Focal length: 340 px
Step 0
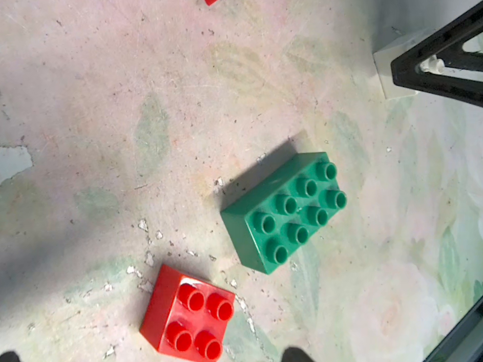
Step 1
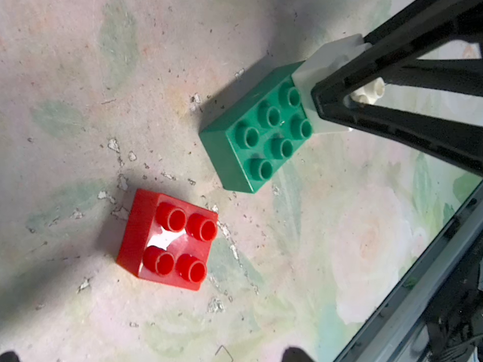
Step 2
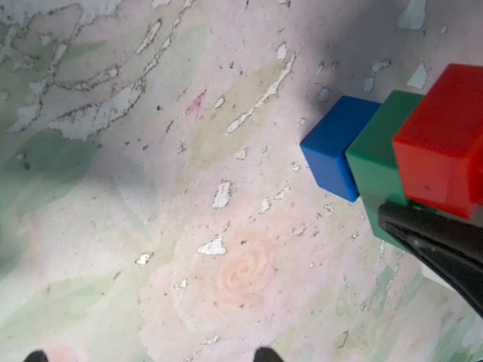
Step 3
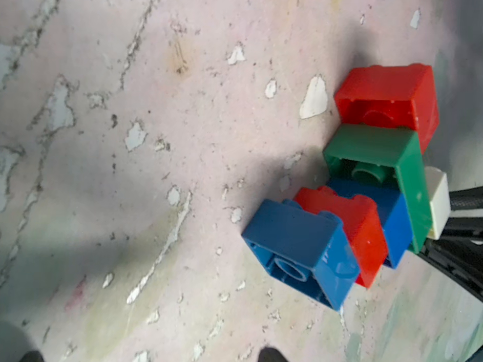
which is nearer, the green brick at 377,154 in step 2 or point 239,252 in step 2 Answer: Between the green brick at 377,154 in step 2 and point 239,252 in step 2, the lens is nearest to the green brick at 377,154 in step 2.
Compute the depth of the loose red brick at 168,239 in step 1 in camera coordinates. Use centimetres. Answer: The camera sees the loose red brick at 168,239 in step 1 at a depth of 13.0 cm.
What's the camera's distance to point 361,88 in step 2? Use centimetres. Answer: Along the camera's viewing axis, point 361,88 in step 2 is 18.3 cm out.
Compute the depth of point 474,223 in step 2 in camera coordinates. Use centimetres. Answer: The range from the camera to point 474,223 in step 2 is 13.5 cm.
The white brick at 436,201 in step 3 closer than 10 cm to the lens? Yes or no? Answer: No.
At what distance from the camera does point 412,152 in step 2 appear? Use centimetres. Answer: Seen from the camera, point 412,152 in step 2 lies at a depth of 12.2 cm.
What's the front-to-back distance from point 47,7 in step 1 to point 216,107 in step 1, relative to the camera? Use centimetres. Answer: The additional distance from the camera to point 216,107 in step 1, beyond point 47,7 in step 1, is 5.7 cm.
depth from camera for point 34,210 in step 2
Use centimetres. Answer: Looking through the camera, point 34,210 in step 2 is about 9.8 cm away.
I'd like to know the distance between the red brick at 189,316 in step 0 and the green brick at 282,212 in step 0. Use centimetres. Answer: Going straight from the red brick at 189,316 in step 0 to the green brick at 282,212 in step 0 covers 6.2 cm.
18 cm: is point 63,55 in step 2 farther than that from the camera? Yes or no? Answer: No.
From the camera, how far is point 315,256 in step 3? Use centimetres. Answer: Seen from the camera, point 315,256 in step 3 lies at a depth of 13.3 cm.
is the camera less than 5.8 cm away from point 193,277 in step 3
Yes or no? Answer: No.
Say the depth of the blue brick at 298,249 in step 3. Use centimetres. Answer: As far as I can tell, the blue brick at 298,249 in step 3 is 13.6 cm from the camera.
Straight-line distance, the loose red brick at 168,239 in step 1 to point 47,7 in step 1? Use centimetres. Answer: The segment joining the loose red brick at 168,239 in step 1 and point 47,7 in step 1 has a length of 9.1 cm.
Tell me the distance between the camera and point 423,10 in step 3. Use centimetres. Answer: The range from the camera to point 423,10 in step 3 is 22.2 cm.
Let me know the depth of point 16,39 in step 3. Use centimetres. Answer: Relative to the camera, point 16,39 in step 3 sits at a depth of 6.7 cm.
